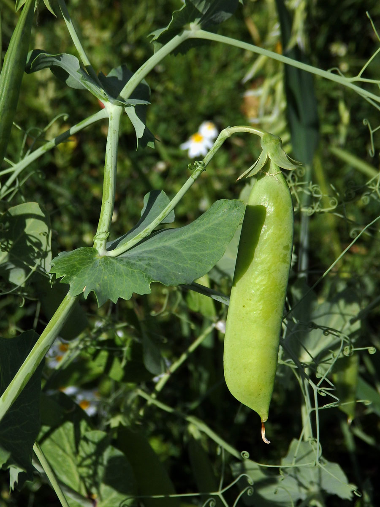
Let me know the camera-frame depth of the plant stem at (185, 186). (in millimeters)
That's 178 mm.
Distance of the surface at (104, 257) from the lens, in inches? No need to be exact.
It's about 7 in away.
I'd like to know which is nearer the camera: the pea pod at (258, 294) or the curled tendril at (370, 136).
The pea pod is closer.
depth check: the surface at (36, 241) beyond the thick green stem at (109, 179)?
yep
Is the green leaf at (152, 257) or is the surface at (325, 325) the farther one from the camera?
That's the surface at (325, 325).
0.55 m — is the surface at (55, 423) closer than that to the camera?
yep
